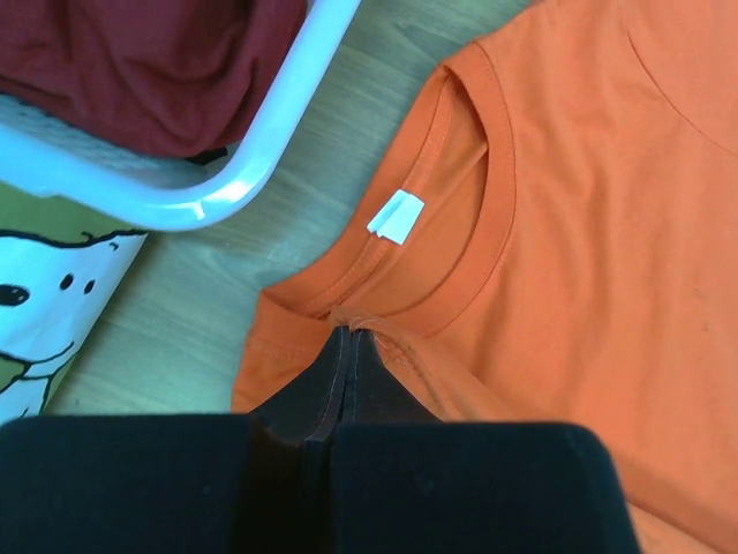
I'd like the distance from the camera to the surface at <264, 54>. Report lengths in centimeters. Roughly 17.2 cm
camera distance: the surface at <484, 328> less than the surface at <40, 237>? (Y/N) N
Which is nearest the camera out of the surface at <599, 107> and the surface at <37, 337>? The surface at <37, 337>
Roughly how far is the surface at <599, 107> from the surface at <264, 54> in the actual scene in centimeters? Roughly 21.7 cm
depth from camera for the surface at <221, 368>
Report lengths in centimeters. Roughly 25.9 cm
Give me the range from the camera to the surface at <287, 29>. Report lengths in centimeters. Roughly 17.2 cm
